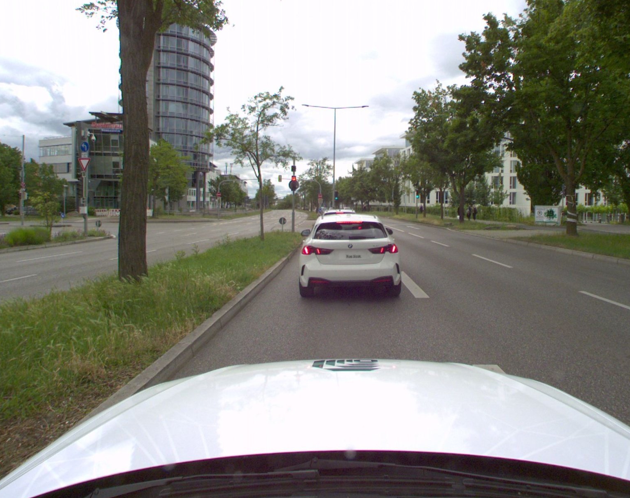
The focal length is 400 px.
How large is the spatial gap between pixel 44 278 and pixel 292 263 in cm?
604

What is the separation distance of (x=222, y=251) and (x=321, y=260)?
22.4 feet

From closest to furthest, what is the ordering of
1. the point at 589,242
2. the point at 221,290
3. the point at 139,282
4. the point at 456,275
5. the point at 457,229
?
the point at 139,282 → the point at 221,290 → the point at 456,275 → the point at 589,242 → the point at 457,229

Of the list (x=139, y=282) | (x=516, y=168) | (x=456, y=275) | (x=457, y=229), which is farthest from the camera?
(x=516, y=168)

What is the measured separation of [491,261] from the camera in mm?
11091

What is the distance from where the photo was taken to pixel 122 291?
5.69 metres

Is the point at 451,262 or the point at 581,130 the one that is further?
the point at 581,130

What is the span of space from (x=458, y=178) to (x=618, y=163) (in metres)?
11.7

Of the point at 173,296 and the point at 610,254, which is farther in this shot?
the point at 610,254

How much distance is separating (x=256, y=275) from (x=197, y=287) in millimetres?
2001

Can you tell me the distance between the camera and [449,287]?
303 inches

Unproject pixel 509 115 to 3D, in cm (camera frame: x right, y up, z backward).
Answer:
(935, 627, -1803)

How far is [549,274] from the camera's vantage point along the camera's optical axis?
8983 mm

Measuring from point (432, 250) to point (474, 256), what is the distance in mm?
2037

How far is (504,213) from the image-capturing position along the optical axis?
3622 centimetres

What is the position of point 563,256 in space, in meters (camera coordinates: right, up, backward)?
(7.64, -0.22, -11.89)

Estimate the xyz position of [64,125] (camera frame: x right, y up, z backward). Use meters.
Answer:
(-49.97, 24.65, -81.07)

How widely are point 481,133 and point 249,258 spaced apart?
44.6ft

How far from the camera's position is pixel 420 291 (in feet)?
24.5

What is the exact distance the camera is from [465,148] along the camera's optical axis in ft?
62.8

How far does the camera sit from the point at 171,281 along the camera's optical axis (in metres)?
7.02

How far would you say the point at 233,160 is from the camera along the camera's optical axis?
55.7ft

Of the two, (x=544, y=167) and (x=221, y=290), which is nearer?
(x=221, y=290)
